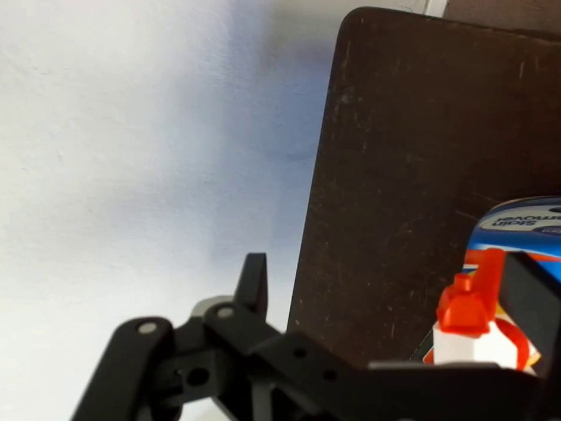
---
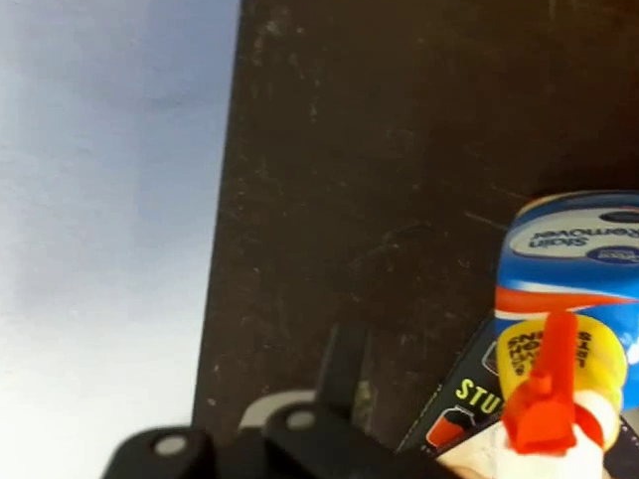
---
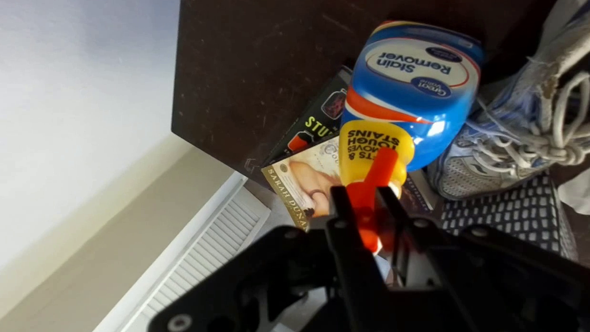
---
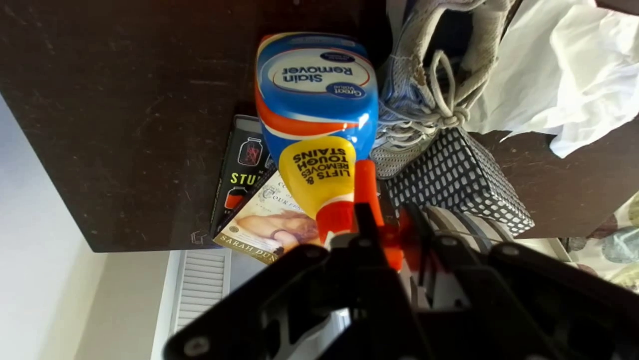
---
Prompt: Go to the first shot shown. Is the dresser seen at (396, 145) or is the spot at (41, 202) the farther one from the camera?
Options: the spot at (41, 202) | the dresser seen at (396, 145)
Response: the spot at (41, 202)

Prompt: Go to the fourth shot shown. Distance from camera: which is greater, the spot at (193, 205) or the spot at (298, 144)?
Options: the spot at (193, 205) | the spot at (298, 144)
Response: the spot at (193, 205)

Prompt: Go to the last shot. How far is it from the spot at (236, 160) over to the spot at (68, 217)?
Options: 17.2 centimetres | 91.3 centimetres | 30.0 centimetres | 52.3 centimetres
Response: 91.3 centimetres

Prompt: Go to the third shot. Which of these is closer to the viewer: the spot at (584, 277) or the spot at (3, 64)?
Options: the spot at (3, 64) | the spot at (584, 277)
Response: the spot at (584, 277)

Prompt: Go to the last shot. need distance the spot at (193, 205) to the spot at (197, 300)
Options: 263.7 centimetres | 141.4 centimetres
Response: 141.4 centimetres

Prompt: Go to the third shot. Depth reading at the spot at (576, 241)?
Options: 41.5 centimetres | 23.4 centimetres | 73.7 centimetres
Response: 41.5 centimetres

